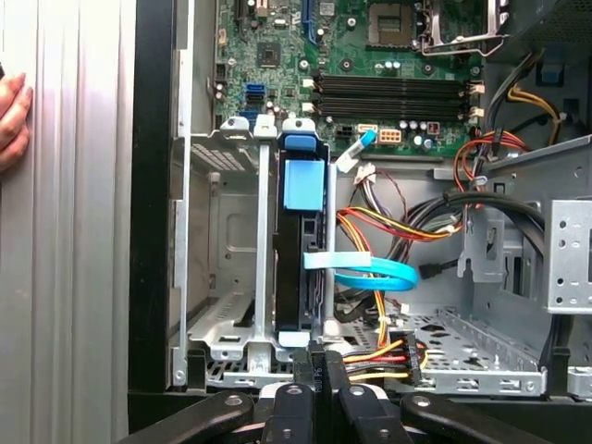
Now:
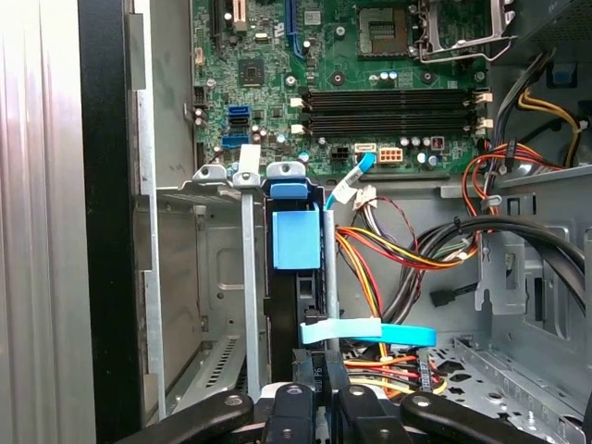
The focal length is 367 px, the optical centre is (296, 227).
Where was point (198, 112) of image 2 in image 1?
[219, 87]
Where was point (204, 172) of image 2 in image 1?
[230, 123]
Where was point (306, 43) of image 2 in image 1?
[320, 31]
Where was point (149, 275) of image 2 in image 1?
[180, 204]
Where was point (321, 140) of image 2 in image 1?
[328, 118]
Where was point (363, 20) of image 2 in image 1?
[372, 14]
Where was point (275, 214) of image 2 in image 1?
[287, 161]
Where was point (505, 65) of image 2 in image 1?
[499, 62]
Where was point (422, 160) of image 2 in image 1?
[418, 142]
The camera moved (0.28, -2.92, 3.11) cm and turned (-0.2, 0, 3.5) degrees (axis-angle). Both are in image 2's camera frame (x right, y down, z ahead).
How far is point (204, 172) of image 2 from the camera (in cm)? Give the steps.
Same point in image 1: (230, 123)
Lens distortion: small
Corrected for the turn = (230, 123) rotated by (0.2, 0, -3.5) degrees = (224, 126)
Disparity in y = 126 - 172 = -46 px
Pixels from centre = 126 - 227 = -101 px
Depth = (focal length * move down - pixels from centre * move ahead) / disparity = (367 * (-2.92) - (-101) * 3.11) / (-46) = (-1071.64 - (-314.11)) / (-46) = -757.53 / (-46) = 16.5 cm
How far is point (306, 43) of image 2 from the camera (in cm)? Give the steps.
Same point in image 1: (320, 31)
Lens distortion: small
Corrected for the turn = (320, 31) rotated by (0.2, 0, -3.5) degrees = (308, 28)
Disparity in y = 28 - 43 = -15 px
Pixels from centre = 28 - 227 = -199 px
Depth = (focal length * move down - pixels from centre * move ahead) / disparity = (367 * (-2.92) - (-199) * 3.11) / (-15) = (-1071.64 - (-618.89)) / (-15) = -452.75 / (-15) = 30.2 cm
